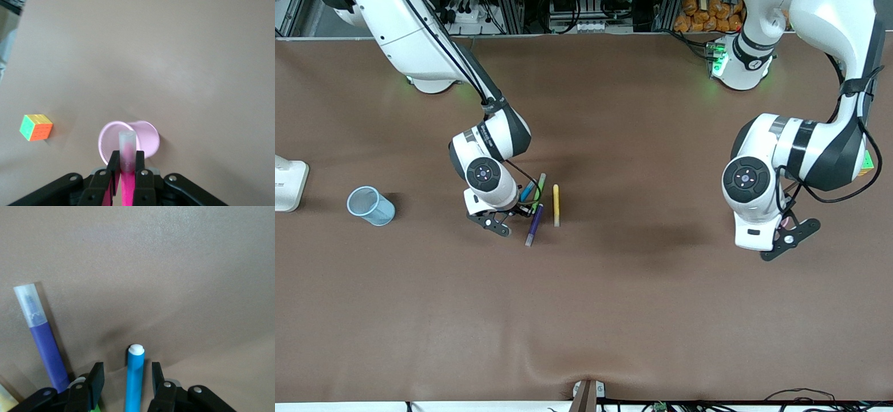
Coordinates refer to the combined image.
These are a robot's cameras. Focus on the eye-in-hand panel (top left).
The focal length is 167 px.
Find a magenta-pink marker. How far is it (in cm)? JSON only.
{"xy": [128, 147], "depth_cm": 14.1}
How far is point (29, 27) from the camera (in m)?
0.62
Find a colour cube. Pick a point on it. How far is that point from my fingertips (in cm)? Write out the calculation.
Where the fingertips would meet: at (128, 167), depth ≈ 16.4 cm
Colour cube: at (36, 126), depth ≈ 49.1 cm
Forward = object depth − fingertip depth = 49.1 − 16.4 = 32.7 cm
Right of the fingertips ≈ -29.2 cm
Down from the fingertips ≈ 0.3 cm
Straight-line distance = √(forward² + right² + down²) = √(32.7² + (-29.2)² + 0.3²) = 43.8 cm
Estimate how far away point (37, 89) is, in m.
0.58
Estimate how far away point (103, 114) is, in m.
0.44
